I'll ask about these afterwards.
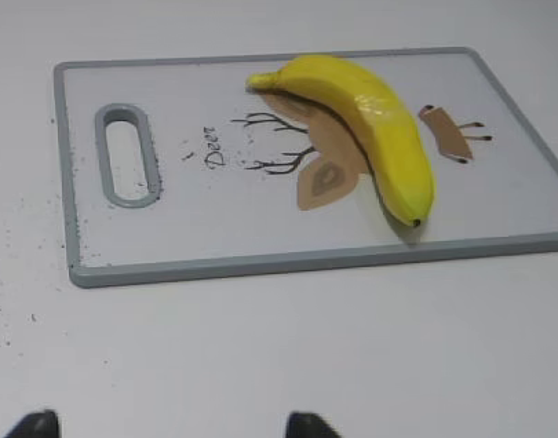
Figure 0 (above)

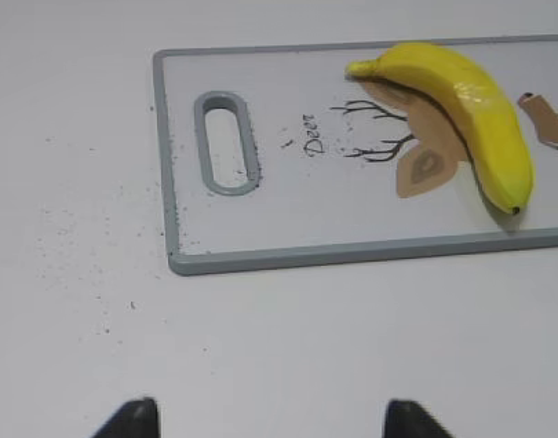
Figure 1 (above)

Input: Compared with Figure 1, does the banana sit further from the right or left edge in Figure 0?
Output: right
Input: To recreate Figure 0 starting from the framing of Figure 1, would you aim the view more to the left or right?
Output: right
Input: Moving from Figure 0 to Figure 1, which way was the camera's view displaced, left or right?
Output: left
